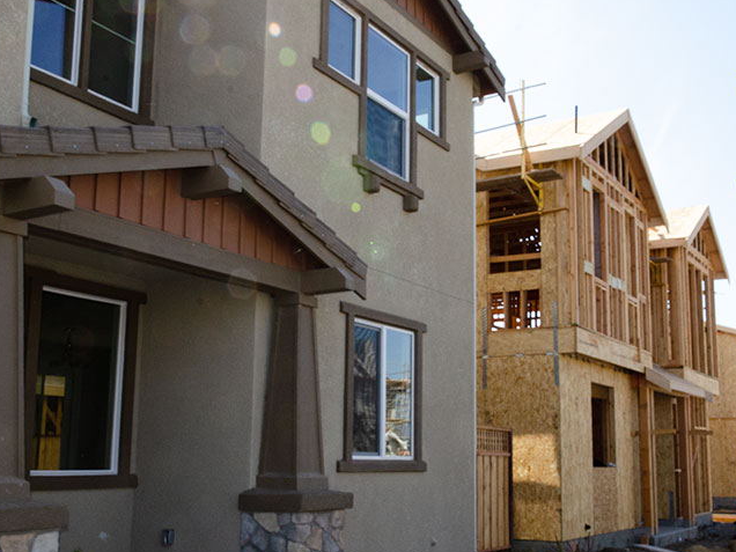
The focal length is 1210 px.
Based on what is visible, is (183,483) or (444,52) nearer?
(183,483)

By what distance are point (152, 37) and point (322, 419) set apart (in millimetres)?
3842

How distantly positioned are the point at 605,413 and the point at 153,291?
12232 millimetres

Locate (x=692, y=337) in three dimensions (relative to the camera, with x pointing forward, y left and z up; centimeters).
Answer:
(2756, -759, -144)

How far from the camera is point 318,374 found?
11252 mm

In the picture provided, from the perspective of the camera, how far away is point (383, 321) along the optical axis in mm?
12604

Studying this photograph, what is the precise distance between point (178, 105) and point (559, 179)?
9.05 m

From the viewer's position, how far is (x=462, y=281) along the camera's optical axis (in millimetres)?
14430

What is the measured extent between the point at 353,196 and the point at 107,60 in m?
2.76

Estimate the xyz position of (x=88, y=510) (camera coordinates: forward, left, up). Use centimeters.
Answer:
(1046, 229, -196)

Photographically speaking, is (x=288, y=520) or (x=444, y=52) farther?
(x=444, y=52)

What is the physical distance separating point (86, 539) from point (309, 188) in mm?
3774

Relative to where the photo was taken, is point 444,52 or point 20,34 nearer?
point 20,34

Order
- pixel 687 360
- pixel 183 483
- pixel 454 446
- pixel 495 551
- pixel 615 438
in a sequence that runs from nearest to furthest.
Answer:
pixel 183 483
pixel 454 446
pixel 495 551
pixel 615 438
pixel 687 360

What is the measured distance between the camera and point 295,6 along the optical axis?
476 inches

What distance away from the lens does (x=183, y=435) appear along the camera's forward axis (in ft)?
35.6

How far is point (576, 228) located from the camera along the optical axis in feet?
64.3

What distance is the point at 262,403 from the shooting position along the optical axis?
35.1ft

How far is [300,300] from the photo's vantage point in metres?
10.8

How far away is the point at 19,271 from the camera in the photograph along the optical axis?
820 cm

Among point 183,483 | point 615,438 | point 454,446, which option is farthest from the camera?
point 615,438

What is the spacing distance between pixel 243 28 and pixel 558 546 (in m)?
8.76

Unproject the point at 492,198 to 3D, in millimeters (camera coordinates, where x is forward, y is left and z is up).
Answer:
(21130, -2202, 1363)
